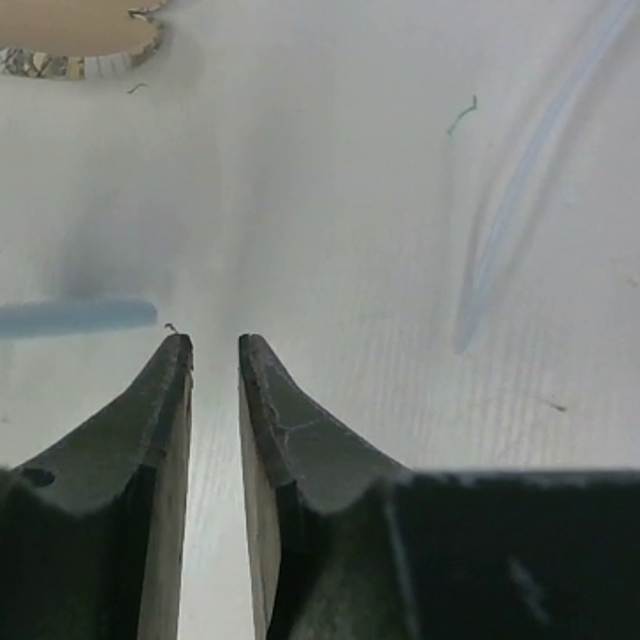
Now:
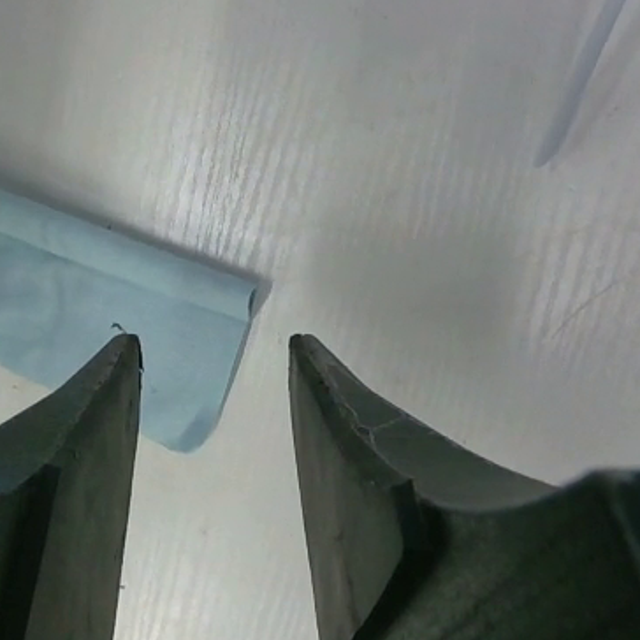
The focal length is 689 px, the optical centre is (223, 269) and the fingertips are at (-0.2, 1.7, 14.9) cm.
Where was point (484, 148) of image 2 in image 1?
[420, 343]
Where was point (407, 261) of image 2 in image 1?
[374, 425]
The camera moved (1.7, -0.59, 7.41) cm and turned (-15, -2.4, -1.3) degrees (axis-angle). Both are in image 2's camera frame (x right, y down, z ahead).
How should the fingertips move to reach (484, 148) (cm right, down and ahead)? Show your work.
In image 1: (420, 343)
Lens distortion: small
Without the rotation = (420, 343) rotated by (15, 2.4, 1.3) degrees = (453, 166)
Parallax in x = 453 - 484 = -31 px
Pixels from centre = 453 - 223 = 230 px
Depth = (focal length * move right - pixels from centre * move ahead) / parallax = (689 * 1.7 - 230 * 7.41) / (-31) = (1171.3 - 1704.3) / (-31) = -533 / (-31) = 17.2 cm
Right of the camera = (x - centre x) * depth / focal length = (484 - 223) * 17.2 / 689 = 6.5 cm
Down from the camera = (y - centre y) * depth / focal length = (148 - 269) * 17.2 / 689 = -3.0 cm
Offset = (right, down, depth) - fingertips = (6.5, -3.0, 17.2) - (-0.2, 1.7, 14.9) = (6.7, -4.7, 2.3) cm
Would the fingertips close on that exact spot? no
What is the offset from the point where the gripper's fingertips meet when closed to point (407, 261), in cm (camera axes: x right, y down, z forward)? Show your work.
In image 1: (374, 425)
Lens distortion: small, but there's too little parallax to triangulate reliably
Estimated depth: about 19.1 cm
Right of the camera = (x - centre x) * depth / focal length = (407 - 223) * 19.1 / 689 = 5.1 cm
Down from the camera = (y - centre y) * depth / focal length = (261 - 269) * 19.1 / 689 = -0.2 cm
Offset = (right, down, depth) - fingertips = (5.1, -0.2, 19.1) - (-0.2, 1.7, 14.9) = (5.3, -1.9, 4.2) cm
Would the fingertips close on that exact spot? no
